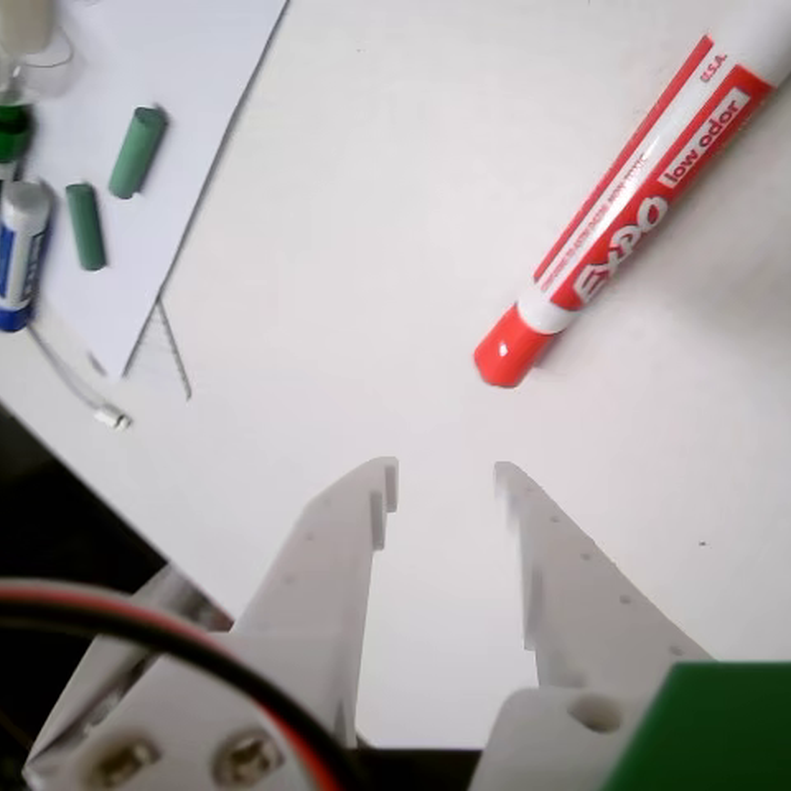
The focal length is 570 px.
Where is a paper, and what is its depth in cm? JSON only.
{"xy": [190, 178], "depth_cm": 22.4}
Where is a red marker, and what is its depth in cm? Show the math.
Position in the image: (659, 173)
Edge pixels: (621, 151), (676, 199)
Apparent size = sqrt((676 - 621)**2 + (199 - 151)**2) = 73 px
Real size ~ 1.7 cm
Distance from the camera = focal length * real size / apparent size = 570 * 1.7 / 73 = 13.3 cm
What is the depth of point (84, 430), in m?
0.388
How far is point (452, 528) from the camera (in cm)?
25.4
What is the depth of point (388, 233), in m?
0.192
